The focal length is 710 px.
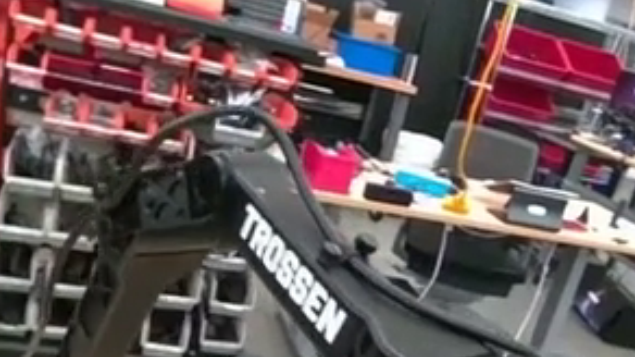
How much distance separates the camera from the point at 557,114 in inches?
204.68

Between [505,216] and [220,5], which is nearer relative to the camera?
[220,5]

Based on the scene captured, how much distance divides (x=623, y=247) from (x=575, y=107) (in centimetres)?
274.0

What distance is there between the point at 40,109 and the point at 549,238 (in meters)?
1.797

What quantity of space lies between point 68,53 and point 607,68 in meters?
4.275

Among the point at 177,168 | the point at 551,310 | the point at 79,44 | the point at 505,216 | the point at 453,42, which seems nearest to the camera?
the point at 177,168

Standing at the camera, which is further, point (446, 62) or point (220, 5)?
point (446, 62)

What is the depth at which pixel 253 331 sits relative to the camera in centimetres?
286.8

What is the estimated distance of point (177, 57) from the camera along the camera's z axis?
7.031 ft

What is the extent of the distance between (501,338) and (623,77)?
5117 millimetres

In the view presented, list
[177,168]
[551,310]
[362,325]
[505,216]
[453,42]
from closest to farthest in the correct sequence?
[362,325], [177,168], [505,216], [551,310], [453,42]

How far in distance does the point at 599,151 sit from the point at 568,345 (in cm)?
114.7

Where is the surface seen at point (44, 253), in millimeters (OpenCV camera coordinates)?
(-847, 235, 2180)

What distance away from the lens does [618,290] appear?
3.840m

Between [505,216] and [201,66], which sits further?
[505,216]

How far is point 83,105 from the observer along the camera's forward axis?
216.1 cm

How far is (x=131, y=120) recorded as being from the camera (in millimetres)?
2195

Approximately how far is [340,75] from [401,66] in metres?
0.486

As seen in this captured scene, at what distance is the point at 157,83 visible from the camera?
7.162ft

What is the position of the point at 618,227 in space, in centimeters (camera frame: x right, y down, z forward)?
(129.8, 21.3, 299.9)

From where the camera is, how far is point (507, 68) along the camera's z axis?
5.139 meters

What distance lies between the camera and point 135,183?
0.431 m

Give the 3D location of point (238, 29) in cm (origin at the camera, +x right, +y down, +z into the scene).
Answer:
(-23.5, -43.7, 216.7)
